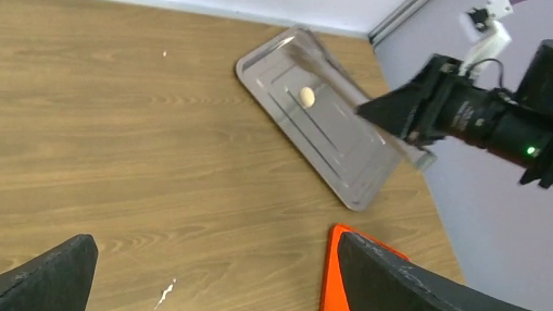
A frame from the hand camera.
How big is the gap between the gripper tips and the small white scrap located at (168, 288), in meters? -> 0.42 meters
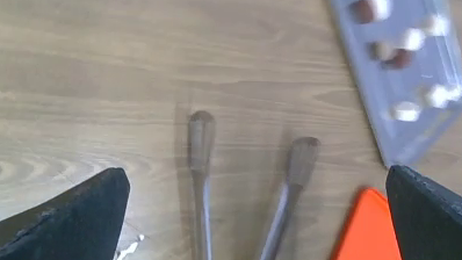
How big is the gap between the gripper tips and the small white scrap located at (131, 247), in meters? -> 0.28 meters
